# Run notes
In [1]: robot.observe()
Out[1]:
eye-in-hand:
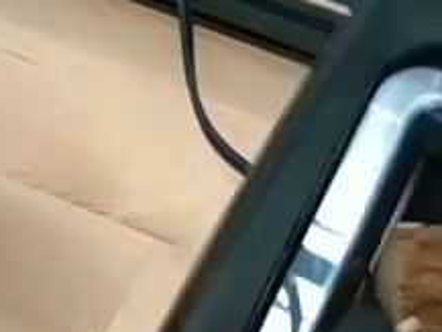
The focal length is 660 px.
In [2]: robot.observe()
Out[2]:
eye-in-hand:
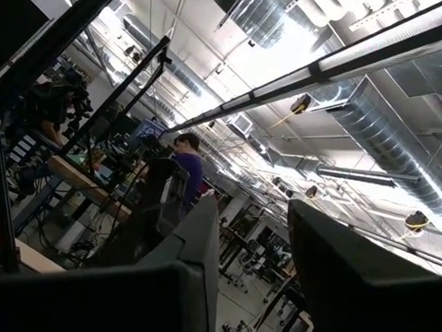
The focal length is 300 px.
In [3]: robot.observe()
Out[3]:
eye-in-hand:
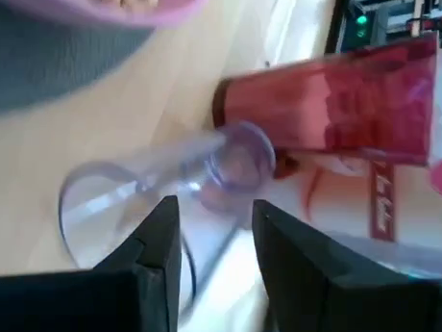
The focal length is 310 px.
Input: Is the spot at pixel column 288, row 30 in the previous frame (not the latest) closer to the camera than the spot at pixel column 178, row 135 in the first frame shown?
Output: No
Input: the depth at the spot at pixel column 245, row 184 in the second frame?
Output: Around 581.1 cm
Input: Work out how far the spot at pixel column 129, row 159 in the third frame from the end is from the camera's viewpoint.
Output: Around 30.3 cm
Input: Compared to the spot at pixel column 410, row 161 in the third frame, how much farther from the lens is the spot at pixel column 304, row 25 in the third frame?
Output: Around 22.3 cm
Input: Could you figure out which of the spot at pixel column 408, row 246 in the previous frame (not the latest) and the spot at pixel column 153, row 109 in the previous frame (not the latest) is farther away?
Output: The spot at pixel column 153, row 109 in the previous frame (not the latest)
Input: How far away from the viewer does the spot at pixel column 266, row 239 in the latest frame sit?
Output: Around 9.0 cm
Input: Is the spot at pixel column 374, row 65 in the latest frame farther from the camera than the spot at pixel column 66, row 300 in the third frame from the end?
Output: No
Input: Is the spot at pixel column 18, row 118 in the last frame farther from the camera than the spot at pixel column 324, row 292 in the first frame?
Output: Yes
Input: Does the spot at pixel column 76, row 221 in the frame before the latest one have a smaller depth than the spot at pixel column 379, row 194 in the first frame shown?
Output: No
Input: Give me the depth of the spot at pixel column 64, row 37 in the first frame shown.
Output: Around 33.6 cm
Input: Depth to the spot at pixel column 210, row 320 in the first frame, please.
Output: Around 10.5 cm
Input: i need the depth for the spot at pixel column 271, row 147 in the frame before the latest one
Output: Around 591.9 cm
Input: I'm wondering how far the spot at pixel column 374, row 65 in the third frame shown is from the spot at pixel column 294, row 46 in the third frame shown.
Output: Around 20.9 cm
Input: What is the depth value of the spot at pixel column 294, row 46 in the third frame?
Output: Around 41.5 cm
